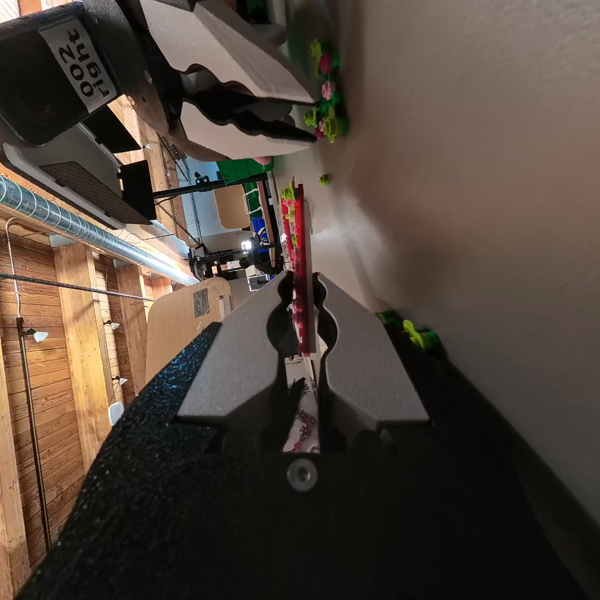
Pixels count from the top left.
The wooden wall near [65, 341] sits 310.2 centimetres from the camera.
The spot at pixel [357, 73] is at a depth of 10.7 centimetres.
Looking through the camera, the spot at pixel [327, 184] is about 17.6 centimetres away.
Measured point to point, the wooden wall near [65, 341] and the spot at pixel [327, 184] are 417.1 centimetres apart.
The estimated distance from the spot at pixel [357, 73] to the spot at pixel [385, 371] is 12.1 centimetres.
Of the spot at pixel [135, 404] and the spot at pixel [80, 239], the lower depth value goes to the spot at pixel [135, 404].
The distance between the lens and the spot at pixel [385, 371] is 7.6 centimetres.
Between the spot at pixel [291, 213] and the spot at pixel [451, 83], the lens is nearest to the spot at pixel [451, 83].
